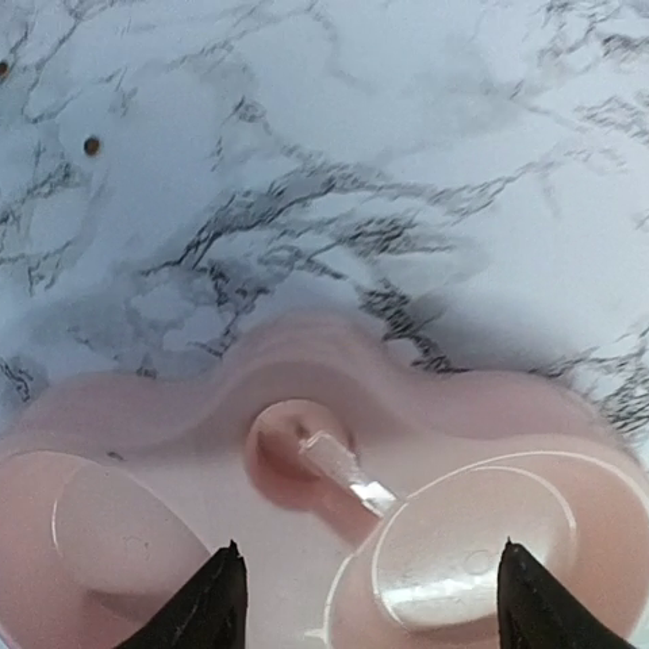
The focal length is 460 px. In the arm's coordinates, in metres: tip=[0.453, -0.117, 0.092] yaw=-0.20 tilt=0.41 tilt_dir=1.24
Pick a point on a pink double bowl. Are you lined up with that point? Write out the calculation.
Pink double bowl: pixel (372, 483)
Going straight down, the gripper lands at: (364, 504)
Error right in the image: about 0.002 m
Error up in the image: about 0.009 m
Image right, in the arm's axes = (cos(yaw), sin(yaw)) = (cos(-0.20), sin(-0.20)) = (0.980, -0.199)
Image up, in the arm's axes = (-sin(yaw), cos(yaw)) = (0.199, 0.980)
Move = error right * image right + error up * image up = 0.002 * (0.980, -0.199) + 0.009 * (0.199, 0.980) = (0.004, 0.008) m
Target = tip + move = (0.453, -0.117) + (0.004, 0.008) = (0.457, -0.109) m
Distance to move = sqrt(0.004^2 + 0.008^2) = 0.009 m
Lined up (within 0.02 m)? 0.009 < 0.02, so yes
